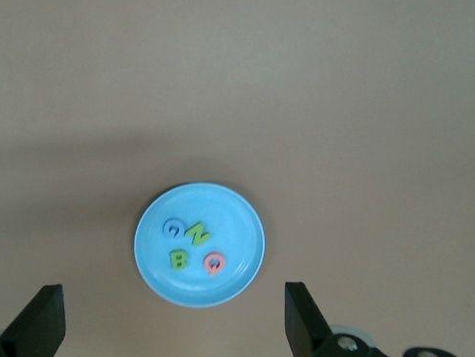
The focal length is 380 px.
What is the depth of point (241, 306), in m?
0.609
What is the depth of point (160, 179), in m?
0.570
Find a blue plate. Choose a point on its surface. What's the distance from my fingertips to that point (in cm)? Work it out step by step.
Where the fingertips would meet: pixel (174, 289), depth ≈ 16.4 cm
Blue plate: pixel (200, 241), depth ≈ 57.9 cm
Ahead = object depth − fingertip depth = 57.9 − 16.4 = 41.5 cm
Right of the fingertips ≈ 1.3 cm
Down from the fingertips ≈ 7.6 cm
Distance = √(ahead² + right² + down²) = √(41.5² + 1.3² + 7.6²) = 42.2 cm
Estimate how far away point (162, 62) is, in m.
0.542
